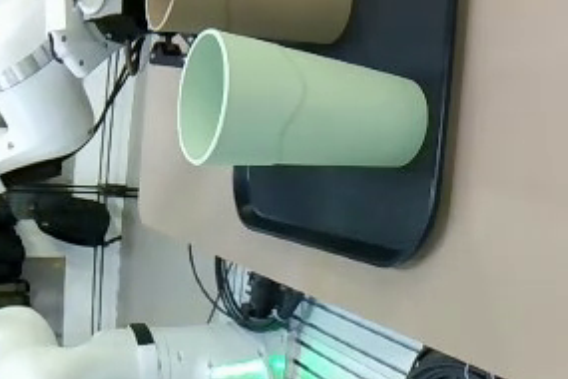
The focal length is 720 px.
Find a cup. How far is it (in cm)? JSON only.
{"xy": [258, 102], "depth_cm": 42.0}
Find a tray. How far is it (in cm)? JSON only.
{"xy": [369, 216], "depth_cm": 56.3}
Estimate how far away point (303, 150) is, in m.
0.464
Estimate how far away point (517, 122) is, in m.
0.419
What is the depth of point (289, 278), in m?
0.680
